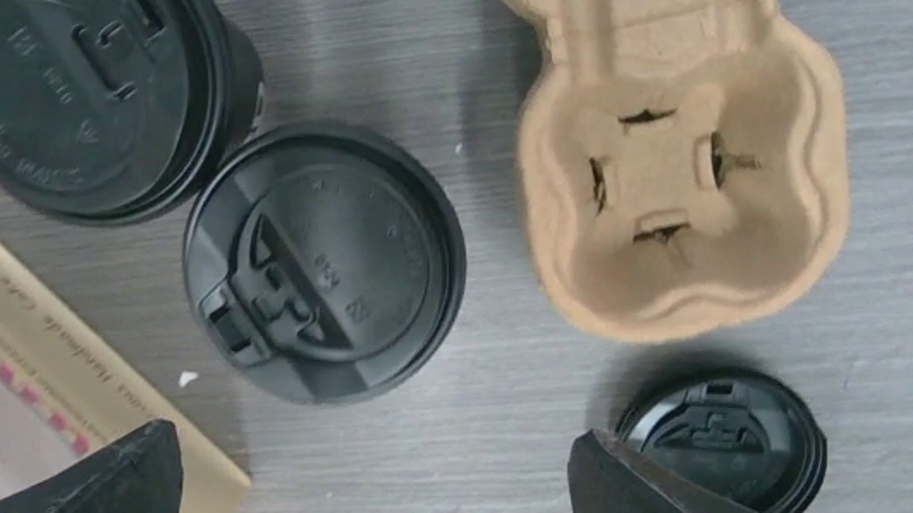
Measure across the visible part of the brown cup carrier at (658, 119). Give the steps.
True span ≈ 10.3 cm
Endpoints: (519, 144), (842, 87)
Apparent span = √((842 - 519)² + (144 - 87)²) = 328 px
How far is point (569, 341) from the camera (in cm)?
34.6
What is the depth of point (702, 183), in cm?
28.6
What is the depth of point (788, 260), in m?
0.260
